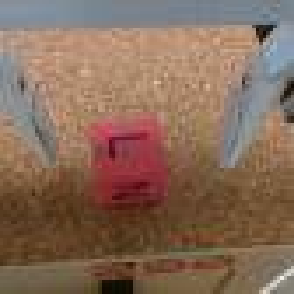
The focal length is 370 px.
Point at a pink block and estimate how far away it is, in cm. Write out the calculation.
Position in the image: (131, 162)
Edge pixels: (126, 121), (134, 202)
Span in pixels = √((134 − 126)² + (202 − 121)²) = 81 px
True span ≈ 4.2 cm
Distance = focal length × true span / span in pixels = 370 × 4.2 / 81 = 19.2 cm
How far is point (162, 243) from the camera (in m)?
0.189
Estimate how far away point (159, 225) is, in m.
0.194
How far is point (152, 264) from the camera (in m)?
0.198
